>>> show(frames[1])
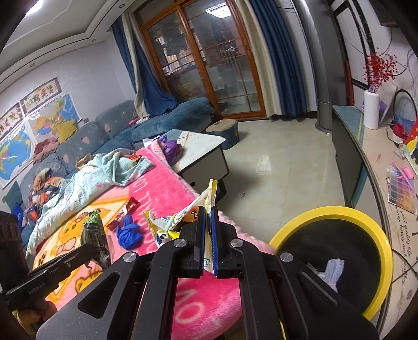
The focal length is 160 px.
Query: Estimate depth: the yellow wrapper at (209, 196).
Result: 12 cm
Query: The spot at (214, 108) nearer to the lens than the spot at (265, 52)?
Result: no
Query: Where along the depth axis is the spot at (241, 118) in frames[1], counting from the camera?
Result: 224 cm
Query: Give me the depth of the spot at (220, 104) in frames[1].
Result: 242 cm
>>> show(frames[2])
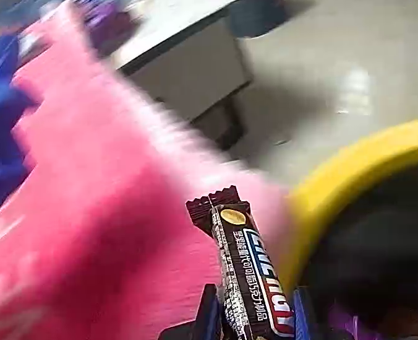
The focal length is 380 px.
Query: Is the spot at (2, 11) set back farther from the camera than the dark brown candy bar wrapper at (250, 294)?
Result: yes
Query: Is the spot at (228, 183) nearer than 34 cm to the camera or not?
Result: yes
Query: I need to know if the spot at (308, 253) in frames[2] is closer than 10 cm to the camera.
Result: no
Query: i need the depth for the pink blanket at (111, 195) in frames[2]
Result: 20 cm
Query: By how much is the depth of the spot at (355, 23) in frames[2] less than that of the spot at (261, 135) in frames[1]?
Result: 28 cm
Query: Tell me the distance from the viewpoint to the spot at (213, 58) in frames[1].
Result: 195 cm
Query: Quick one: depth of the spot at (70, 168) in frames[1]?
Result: 177 cm
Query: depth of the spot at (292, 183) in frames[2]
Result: 91 cm
